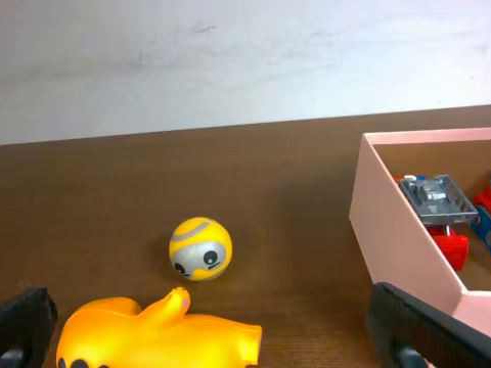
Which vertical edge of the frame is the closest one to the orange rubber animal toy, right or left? Left
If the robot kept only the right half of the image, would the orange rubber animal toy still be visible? No
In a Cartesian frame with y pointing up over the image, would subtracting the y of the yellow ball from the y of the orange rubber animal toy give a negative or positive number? Negative
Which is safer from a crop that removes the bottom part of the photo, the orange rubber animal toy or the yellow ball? The yellow ball
